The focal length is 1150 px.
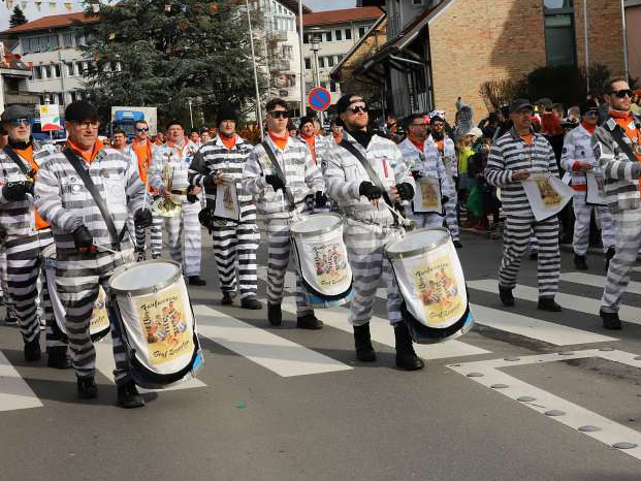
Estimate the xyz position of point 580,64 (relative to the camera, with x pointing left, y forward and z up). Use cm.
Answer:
(-955, 4177, 646)

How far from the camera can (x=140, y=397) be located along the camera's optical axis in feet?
25.9

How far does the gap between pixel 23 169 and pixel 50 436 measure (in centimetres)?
342

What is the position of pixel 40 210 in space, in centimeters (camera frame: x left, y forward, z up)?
(191, 792, 21)

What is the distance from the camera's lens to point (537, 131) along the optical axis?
12.8 metres

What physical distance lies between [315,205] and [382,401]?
17.0ft

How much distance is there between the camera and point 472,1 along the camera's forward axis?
41.5 m

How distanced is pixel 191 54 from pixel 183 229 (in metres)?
51.5

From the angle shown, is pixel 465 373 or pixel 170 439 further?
pixel 465 373

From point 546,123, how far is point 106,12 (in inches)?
2008

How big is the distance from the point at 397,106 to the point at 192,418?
4607 centimetres

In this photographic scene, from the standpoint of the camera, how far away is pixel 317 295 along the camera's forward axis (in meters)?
10.3

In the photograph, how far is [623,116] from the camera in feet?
30.4

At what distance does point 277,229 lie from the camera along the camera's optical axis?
11.5 meters

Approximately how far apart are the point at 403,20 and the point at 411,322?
40402mm

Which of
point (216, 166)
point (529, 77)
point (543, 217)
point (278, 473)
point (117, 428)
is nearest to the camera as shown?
point (278, 473)

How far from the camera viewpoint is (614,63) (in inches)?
1615

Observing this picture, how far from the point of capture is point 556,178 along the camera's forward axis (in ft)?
36.3

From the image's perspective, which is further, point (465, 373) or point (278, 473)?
point (465, 373)

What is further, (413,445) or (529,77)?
(529,77)

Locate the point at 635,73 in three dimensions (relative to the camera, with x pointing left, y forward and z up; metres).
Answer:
(-10.44, 37.64, 5.53)

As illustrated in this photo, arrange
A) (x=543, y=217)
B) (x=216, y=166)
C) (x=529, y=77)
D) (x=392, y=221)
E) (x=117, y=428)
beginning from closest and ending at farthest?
1. (x=117, y=428)
2. (x=392, y=221)
3. (x=543, y=217)
4. (x=216, y=166)
5. (x=529, y=77)

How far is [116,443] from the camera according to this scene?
6.84 metres
